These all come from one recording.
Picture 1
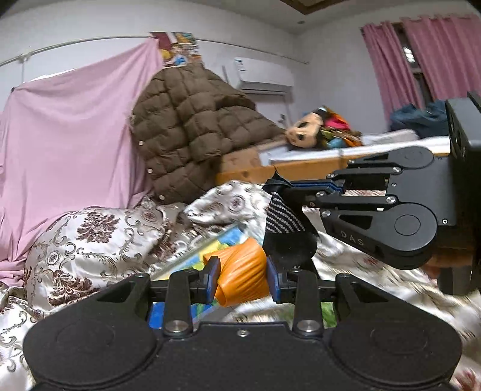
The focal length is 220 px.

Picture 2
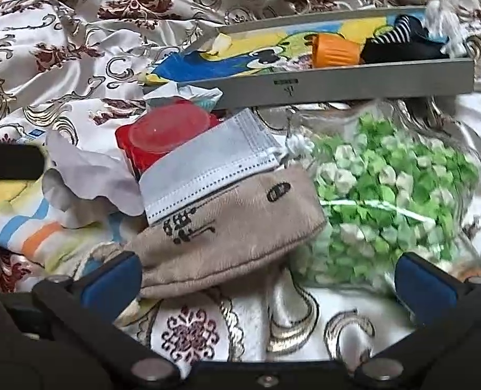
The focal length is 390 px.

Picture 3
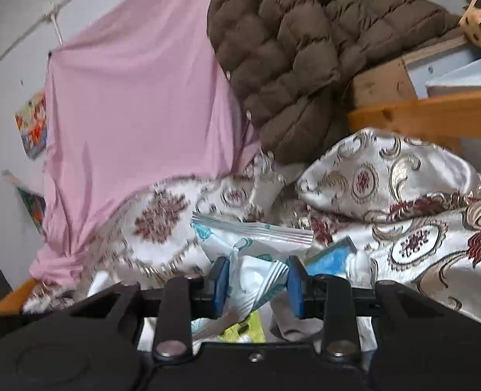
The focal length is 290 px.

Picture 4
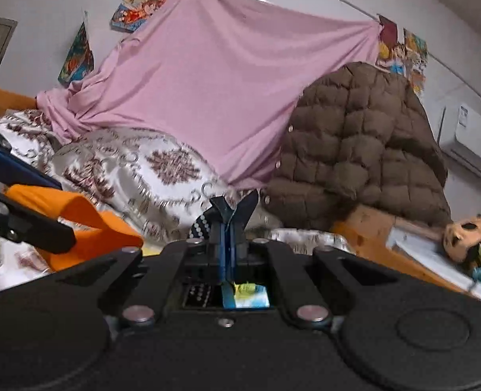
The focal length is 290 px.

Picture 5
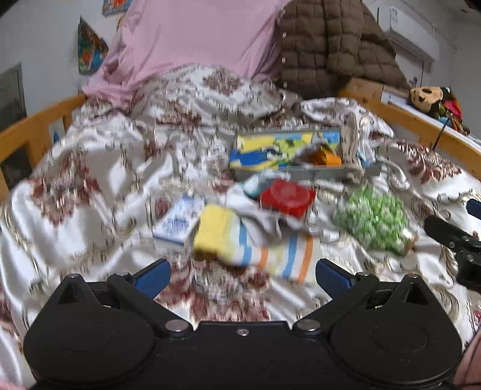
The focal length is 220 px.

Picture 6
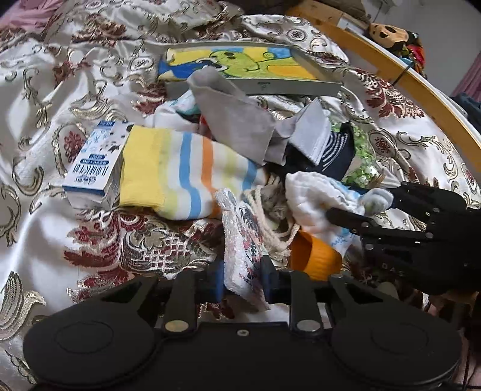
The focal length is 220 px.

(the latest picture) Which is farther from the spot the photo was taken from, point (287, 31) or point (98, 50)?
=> Point (287, 31)
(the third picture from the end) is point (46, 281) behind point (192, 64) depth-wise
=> No
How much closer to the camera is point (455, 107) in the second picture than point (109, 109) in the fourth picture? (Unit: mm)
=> 727 mm
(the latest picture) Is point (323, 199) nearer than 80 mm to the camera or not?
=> No
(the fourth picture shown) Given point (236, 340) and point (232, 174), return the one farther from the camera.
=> Point (232, 174)
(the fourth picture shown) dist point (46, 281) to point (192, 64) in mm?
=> About 1354 mm
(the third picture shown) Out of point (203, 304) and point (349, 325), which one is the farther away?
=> Point (203, 304)
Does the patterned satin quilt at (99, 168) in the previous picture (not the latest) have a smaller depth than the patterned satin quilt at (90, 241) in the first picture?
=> Yes
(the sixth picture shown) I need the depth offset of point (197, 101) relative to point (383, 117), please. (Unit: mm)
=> About -198 mm
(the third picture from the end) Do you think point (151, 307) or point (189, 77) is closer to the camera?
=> Point (151, 307)
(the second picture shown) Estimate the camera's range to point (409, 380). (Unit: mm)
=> About 56 mm
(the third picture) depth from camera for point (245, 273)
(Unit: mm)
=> About 144 mm
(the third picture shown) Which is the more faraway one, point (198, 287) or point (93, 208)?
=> Point (93, 208)
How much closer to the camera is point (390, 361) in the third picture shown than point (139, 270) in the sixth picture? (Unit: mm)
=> 111 mm
